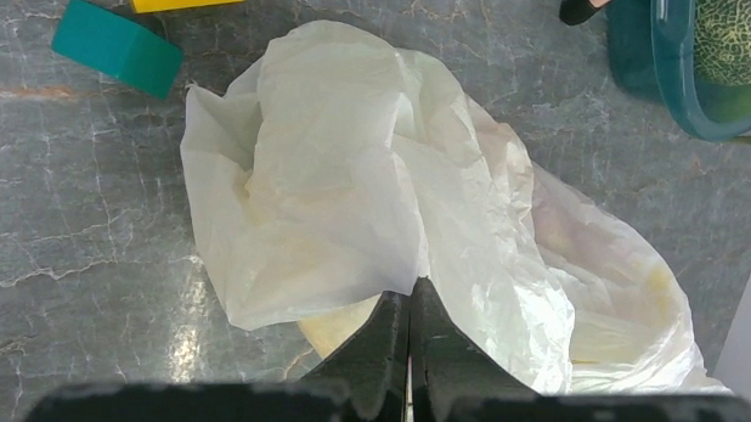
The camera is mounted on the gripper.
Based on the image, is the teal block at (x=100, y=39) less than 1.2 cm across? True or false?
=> false
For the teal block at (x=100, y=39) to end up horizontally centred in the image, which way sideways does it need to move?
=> right
